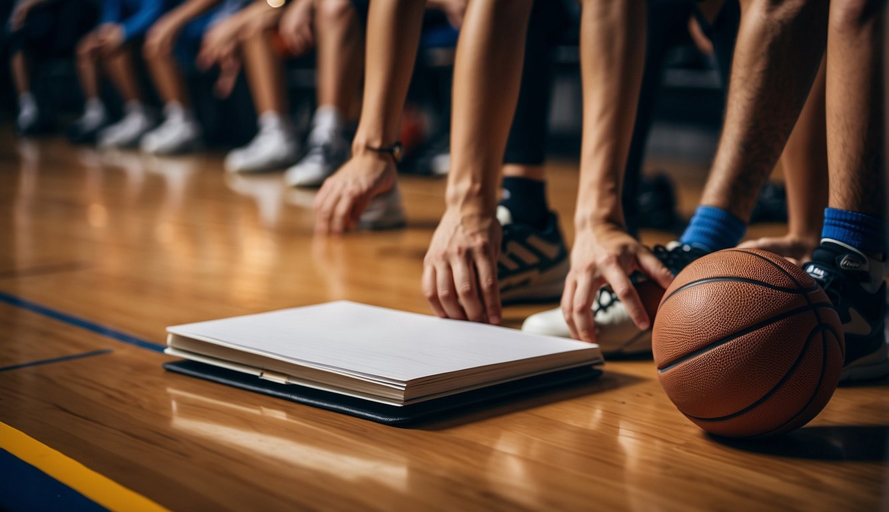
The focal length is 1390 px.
Input: For the sneaker @ (614, 311) and the orange basketball @ (748, 343), which is farther from the camera?
Output: sneaker
Input: Depth reading at the notebook @ (375, 359)? [meters] Round it.
Output: 1.7
Input: How far is the sneaker @ (614, 311) from the notebook @ (375, 359)? [meters] Round it.
Output: 0.4
Input: Let me know whether the blue sock @ (713, 229) is farther from the camera than 1m. (yes/no)
Output: yes
Input: Distance of the spot at (471, 220) from the lens? [meters] Round it.
Output: 2.1
